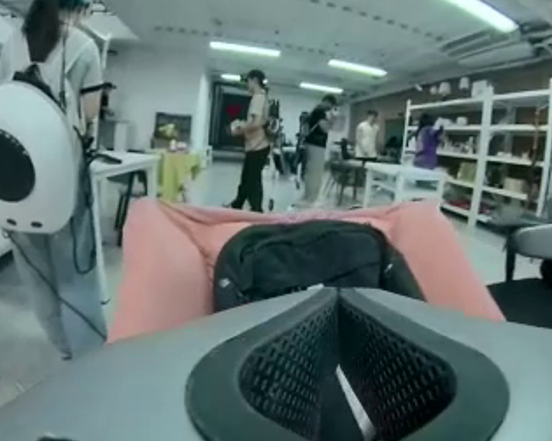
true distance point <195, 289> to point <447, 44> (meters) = 4.80
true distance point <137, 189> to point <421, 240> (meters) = 2.41
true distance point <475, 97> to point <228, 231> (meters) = 4.17
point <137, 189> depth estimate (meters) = 2.33
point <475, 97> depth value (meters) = 2.86
